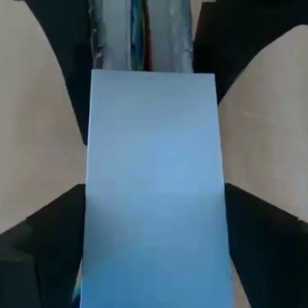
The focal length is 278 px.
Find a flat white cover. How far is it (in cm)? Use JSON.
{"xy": [151, 188], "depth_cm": 10.1}
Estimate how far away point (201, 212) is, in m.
0.100
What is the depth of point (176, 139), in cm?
10.5
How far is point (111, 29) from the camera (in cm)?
12.0
